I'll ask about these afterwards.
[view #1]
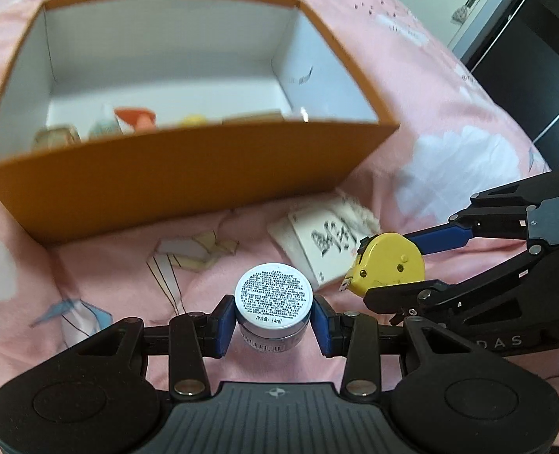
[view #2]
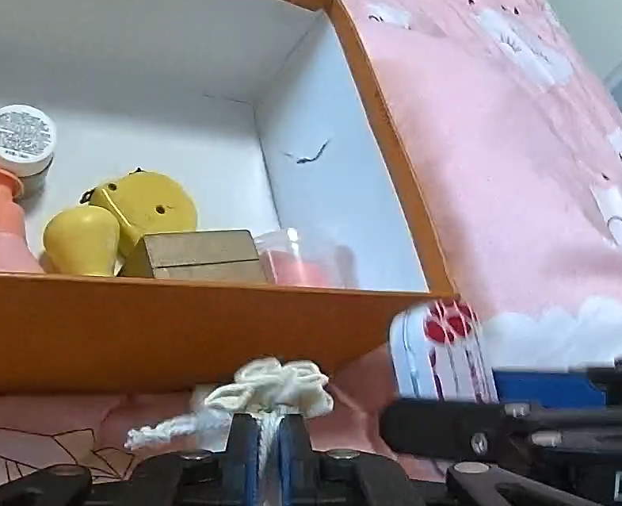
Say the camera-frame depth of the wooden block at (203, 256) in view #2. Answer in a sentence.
Its depth is about 26.6 cm.
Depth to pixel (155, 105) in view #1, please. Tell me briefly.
About 27.2 cm.
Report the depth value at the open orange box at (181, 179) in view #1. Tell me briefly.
About 18.5 cm.
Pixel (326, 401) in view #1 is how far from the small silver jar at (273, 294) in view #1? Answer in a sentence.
My estimate is 8.5 cm.
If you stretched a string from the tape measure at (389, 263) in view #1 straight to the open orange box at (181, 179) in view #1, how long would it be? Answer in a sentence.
That's roughly 14.8 cm.
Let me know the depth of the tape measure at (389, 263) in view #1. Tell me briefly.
Maybe 18.2 cm.
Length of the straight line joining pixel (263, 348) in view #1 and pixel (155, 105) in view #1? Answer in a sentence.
The distance is about 26.3 cm.
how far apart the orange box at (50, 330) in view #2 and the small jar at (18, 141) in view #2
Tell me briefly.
Around 12.9 cm.
